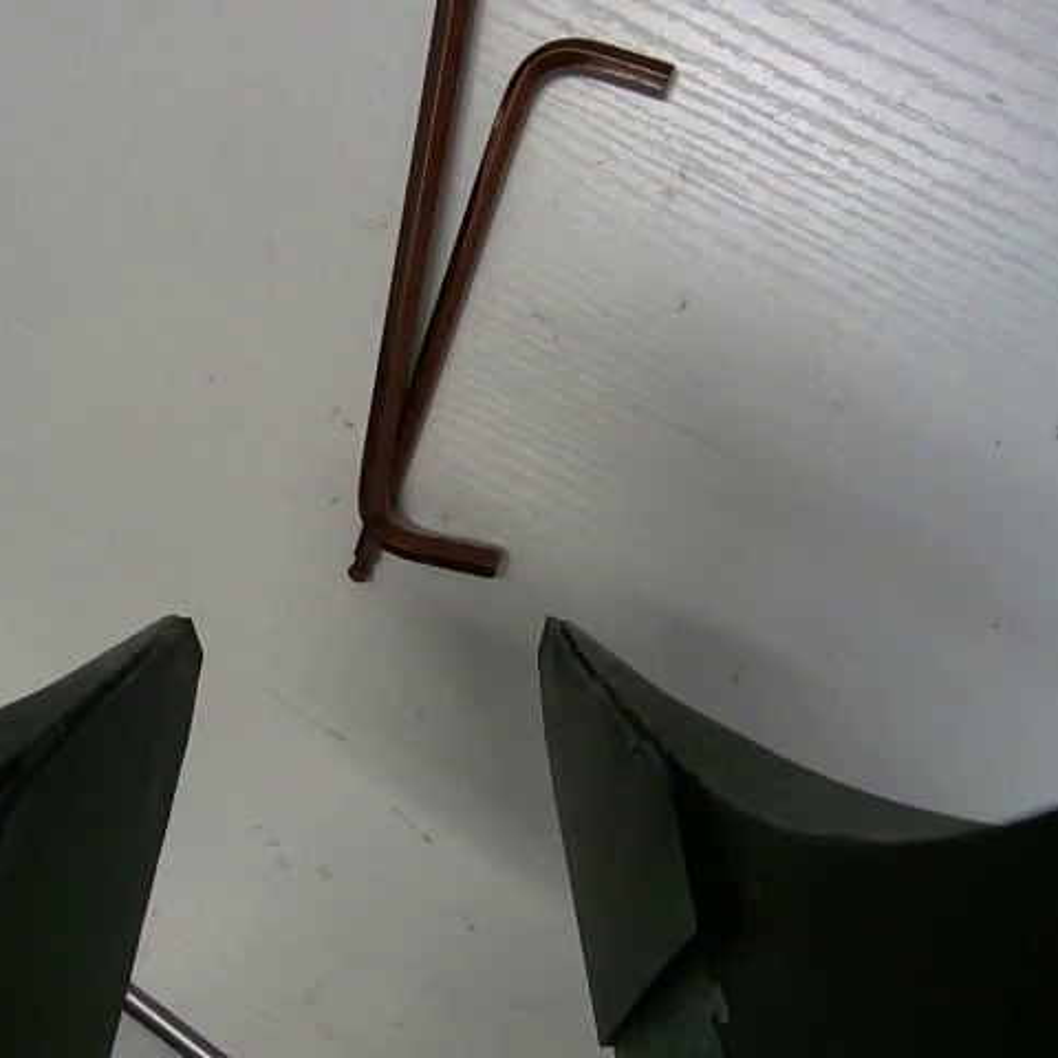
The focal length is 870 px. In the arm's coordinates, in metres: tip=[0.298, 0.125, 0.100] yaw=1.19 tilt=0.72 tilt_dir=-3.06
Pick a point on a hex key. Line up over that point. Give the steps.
Hex key: at (602, 60)
Going straight down, the gripper lands at: (502, 527)
Gap right in the image ≈ 0.021 m
Gap up in the image ≈ 0.109 m
Image right, in the arm's axes = (cos(yaw), sin(yaw)) = (cos(1.19), sin(1.19)) = (0.372, 0.928)
Image up, in the arm's axes = (-sin(yaw), cos(yaw)) = (-0.928, 0.372)
Move = gap right · image right + gap up · image up = 0.021 · (0.372, 0.928) + 0.109 · (-0.928, 0.372) = (-0.093, 0.060) m
Goal = tip + move = (0.298, 0.125) + (-0.093, 0.060) = (0.205, 0.185) m
Length of the move = √((-0.093)² + 0.060²) = 0.111 m
Lined up to begin with (within 0.02 m)? 0.111 ≥ 0.02, so no
